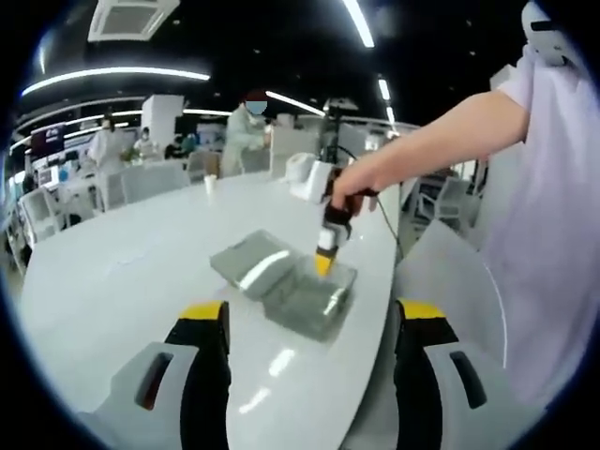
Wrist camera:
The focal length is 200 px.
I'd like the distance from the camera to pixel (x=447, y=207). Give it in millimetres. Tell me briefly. Looking through the camera, pixel (x=447, y=207) is about 2021 millimetres away.
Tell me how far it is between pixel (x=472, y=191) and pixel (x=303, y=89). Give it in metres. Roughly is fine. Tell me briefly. Between pixel (x=472, y=191) and pixel (x=303, y=89), the distance is 4.30 metres.
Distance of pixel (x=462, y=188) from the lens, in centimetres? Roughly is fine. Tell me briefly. Pixel (x=462, y=188) is at a depth of 190 centimetres.
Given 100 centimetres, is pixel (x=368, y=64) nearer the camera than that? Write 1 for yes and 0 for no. 0
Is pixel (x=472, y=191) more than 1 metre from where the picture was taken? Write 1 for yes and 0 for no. 1
